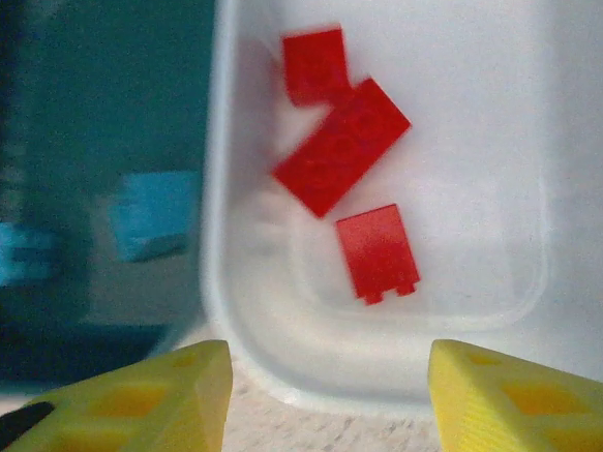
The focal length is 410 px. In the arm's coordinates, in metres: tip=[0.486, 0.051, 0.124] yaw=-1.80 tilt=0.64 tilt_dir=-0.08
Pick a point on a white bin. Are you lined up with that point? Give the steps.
White bin: pixel (478, 113)
Spot straight below the gripper: (354, 317)
Error right in the image ≈ 0.067 m
Error up in the image ≈ 0.102 m
Image right, in the arm's axes = (cos(yaw), sin(yaw)) = (cos(-1.80), sin(-1.80)) = (-0.227, -0.974)
Image up, in the arm's axes = (-sin(yaw), cos(yaw)) = (0.974, -0.227)
Move = error right × image right + error up × image up = 0.067 × (-0.227, -0.974) + 0.102 × (0.974, -0.227) = (0.084, -0.088) m
New position = tip + move = (0.486, 0.051) + (0.084, -0.088) = (0.570, -0.037) m
Distance to move = √(0.084² + (-0.088)²) = 0.122 m
Lined up (within 0.02 m)? 0.122 ≥ 0.02, so no
